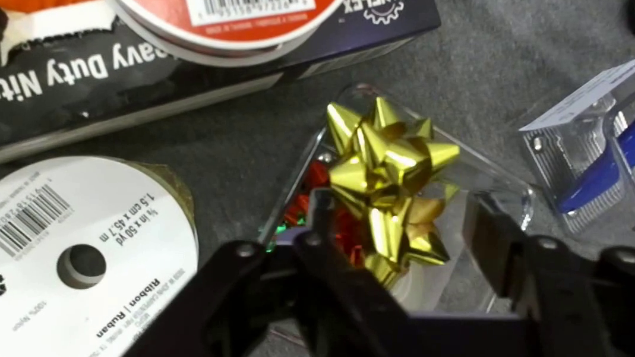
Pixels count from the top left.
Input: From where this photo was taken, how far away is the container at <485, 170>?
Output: Approx. 266 millimetres
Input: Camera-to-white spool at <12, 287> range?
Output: Approx. 193 millimetres
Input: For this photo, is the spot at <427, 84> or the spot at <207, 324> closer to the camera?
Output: The spot at <207, 324>
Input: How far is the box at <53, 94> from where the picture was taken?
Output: Approx. 160 millimetres
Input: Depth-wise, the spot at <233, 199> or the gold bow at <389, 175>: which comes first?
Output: The gold bow at <389, 175>
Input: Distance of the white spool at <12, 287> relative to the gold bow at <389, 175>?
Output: Approx. 169 millimetres
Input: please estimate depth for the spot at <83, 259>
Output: Approx. 206 millimetres
